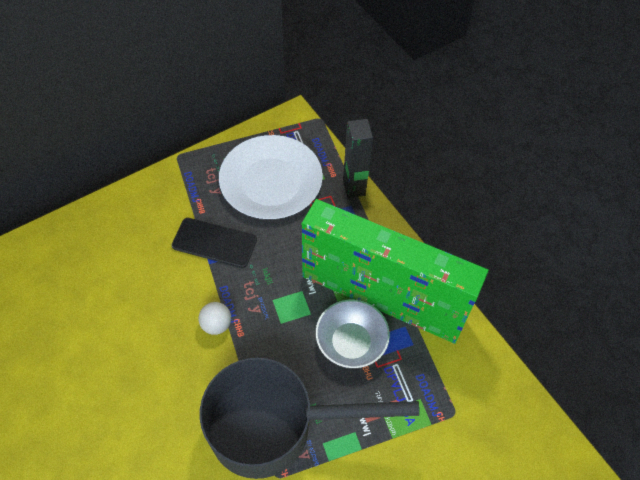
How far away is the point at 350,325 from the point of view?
1245mm

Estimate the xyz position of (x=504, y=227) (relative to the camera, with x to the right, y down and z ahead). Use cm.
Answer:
(56.8, -3.8, 214.6)

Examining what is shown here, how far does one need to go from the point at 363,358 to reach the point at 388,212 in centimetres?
31.5

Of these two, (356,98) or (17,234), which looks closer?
(17,234)

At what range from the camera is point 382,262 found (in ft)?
3.673

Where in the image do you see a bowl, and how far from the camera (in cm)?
(352,333), 123.7 cm

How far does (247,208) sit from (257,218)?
28 mm

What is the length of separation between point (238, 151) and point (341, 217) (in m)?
0.373

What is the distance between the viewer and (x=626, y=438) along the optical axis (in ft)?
5.963

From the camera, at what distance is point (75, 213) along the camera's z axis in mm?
1364

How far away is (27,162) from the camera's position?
4.451 feet

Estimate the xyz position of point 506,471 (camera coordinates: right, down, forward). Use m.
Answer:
(0.301, 0.373, 1.124)

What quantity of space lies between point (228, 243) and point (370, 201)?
0.966 ft

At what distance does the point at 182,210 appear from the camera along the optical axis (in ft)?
4.500

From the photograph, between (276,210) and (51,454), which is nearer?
(51,454)

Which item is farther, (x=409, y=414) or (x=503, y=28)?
(x=503, y=28)

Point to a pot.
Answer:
(270, 416)

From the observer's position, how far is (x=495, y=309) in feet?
6.569

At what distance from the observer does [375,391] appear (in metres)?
1.187
